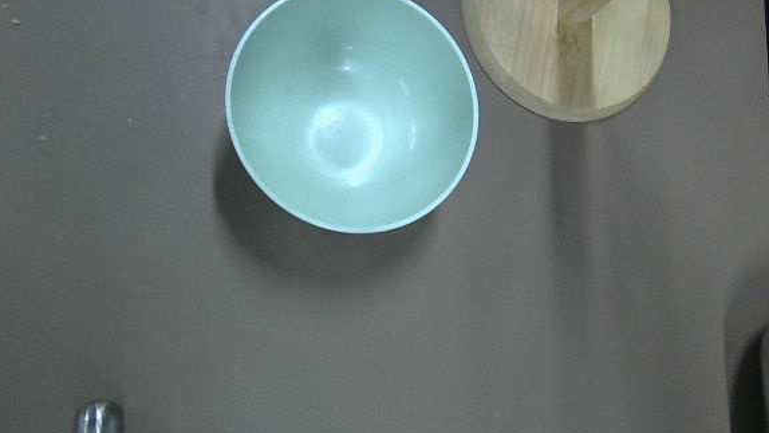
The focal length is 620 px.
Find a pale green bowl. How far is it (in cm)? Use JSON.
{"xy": [353, 105], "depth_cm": 36.8}
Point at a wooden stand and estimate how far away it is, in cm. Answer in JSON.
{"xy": [564, 0], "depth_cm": 39.8}
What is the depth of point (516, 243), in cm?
39.1
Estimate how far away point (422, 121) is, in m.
0.360
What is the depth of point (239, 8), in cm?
37.0
